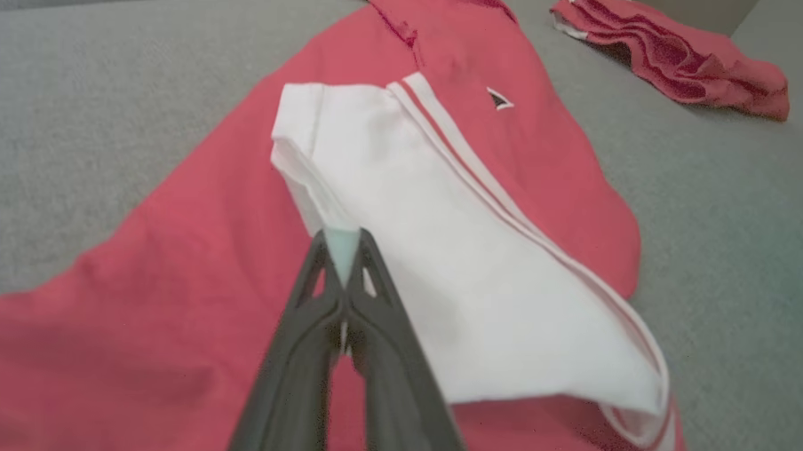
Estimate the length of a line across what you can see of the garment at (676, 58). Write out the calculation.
Real size ≈ 21.7 cm
Opposite edges: (552, 7), (788, 105)
Apparent size = √((788 − 552)² + (105 − 7)²) = 256 px
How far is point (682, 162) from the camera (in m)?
0.259
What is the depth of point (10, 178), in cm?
15.3
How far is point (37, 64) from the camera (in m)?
0.206
